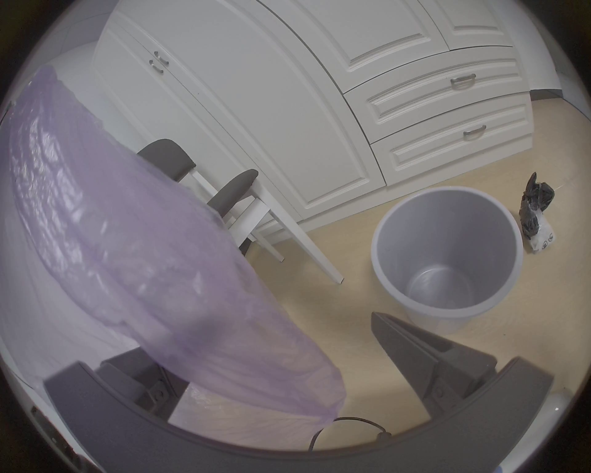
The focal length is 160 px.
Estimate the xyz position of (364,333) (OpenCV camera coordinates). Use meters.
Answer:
(0.186, 0.256, 0.361)

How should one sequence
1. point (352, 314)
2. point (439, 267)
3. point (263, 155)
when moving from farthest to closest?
point (263, 155) → point (352, 314) → point (439, 267)

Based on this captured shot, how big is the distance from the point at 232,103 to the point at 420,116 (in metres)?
0.620

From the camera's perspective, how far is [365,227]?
24.04 inches

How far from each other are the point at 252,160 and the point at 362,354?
74.2 centimetres

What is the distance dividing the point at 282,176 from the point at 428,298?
2.085 ft

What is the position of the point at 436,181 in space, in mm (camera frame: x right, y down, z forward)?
(560, -218, 483)

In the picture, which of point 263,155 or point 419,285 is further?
point 263,155

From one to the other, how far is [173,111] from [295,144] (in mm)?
551

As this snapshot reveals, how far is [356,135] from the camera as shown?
0.448m

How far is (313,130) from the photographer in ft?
1.538

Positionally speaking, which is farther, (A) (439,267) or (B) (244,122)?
(B) (244,122)

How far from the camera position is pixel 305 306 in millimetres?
538

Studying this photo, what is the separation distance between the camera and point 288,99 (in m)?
0.404

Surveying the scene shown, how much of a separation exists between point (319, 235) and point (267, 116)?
547 mm

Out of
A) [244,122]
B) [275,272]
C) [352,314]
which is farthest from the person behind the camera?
[275,272]

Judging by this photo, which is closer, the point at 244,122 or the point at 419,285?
the point at 419,285

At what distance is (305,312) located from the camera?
0.523 m

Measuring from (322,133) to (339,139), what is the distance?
0.061 m

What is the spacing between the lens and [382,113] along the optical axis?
37.3cm

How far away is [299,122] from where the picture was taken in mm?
456

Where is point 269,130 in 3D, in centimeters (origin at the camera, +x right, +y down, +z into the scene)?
(-8.9, -37.4, 49.2)

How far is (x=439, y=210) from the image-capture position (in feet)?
0.787
